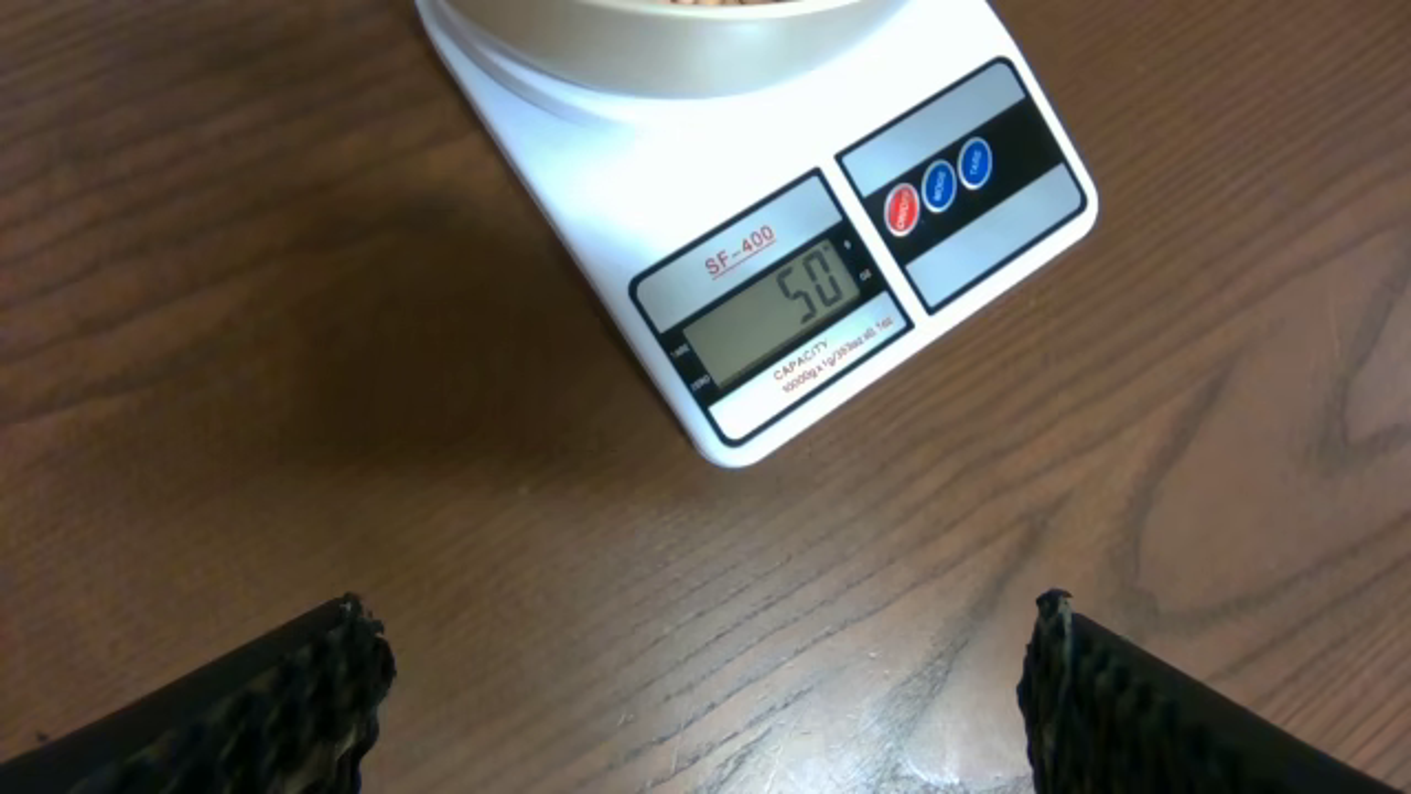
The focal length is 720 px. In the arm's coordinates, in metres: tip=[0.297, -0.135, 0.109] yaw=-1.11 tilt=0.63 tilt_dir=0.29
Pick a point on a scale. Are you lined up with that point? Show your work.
Scale: at (660, 179)
Where the gripper would land if it went straight down: (658, 578)
Gap right in the image ≈ -0.003 m
Gap up in the image ≈ 0.110 m
Image right, in the arm's axes = (cos(yaw), sin(yaw)) = (cos(-1.11), sin(-1.11)) = (0.445, -0.896)
Image up, in the arm's axes = (-sin(yaw), cos(yaw)) = (0.896, 0.445)
Move = gap right × image right + gap up × image up = -0.003 × (0.445, -0.896) + 0.110 × (0.896, 0.445) = (0.097, 0.052) m
New position = tip + move = (0.297, -0.135) + (0.097, 0.052) = (0.394, -0.083) m
Length of the move = √(0.097² + 0.052²) = 0.110 m
Lined up (within 0.02 m)? 0.110 ≥ 0.02, so no
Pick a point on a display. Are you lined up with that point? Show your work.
Display: at (770, 307)
Where the gripper would land if it went straight down: (658, 578)
Gap right in the image ≈ 0.030 m
Gap up in the image ≈ 0.077 m
Image right, in the arm's axes = (cos(yaw), sin(yaw)) = (cos(-1.11), sin(-1.11)) = (0.445, -0.896)
Image up, in the arm's axes = (-sin(yaw), cos(yaw)) = (0.896, 0.445)
Move = gap right × image right + gap up × image up = 0.030 × (0.445, -0.896) + 0.077 × (0.896, 0.445) = (0.082, 0.007) m
New position = tip + move = (0.297, -0.135) + (0.082, 0.007) = (0.379, -0.128) m
Length of the move = √(0.082² + 0.007²) = 0.082 m
Lined up (within 0.02 m)? 0.082 ≥ 0.02, so no
